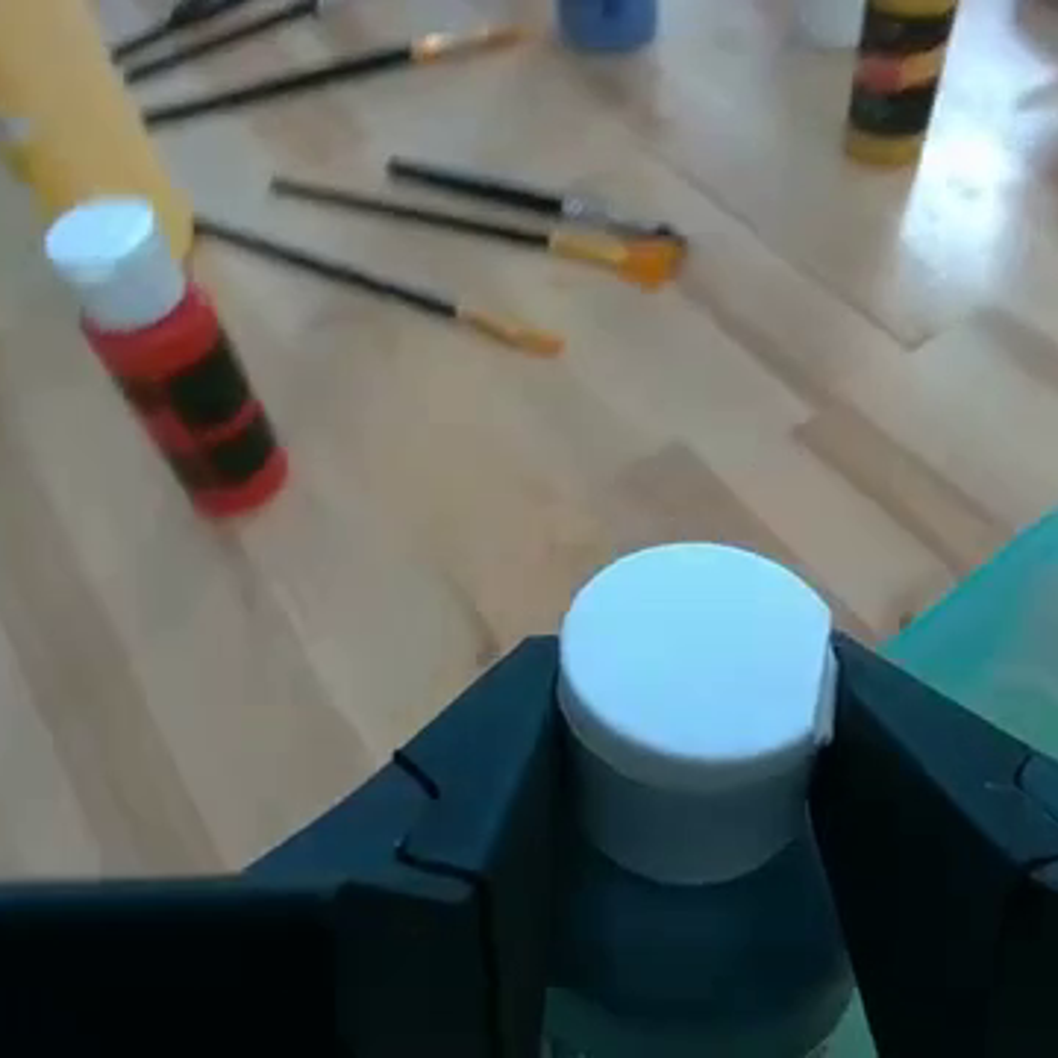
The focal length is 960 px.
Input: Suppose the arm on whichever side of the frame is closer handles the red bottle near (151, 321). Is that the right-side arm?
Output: No
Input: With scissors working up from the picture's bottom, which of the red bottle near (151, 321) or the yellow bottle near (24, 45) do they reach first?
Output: The red bottle
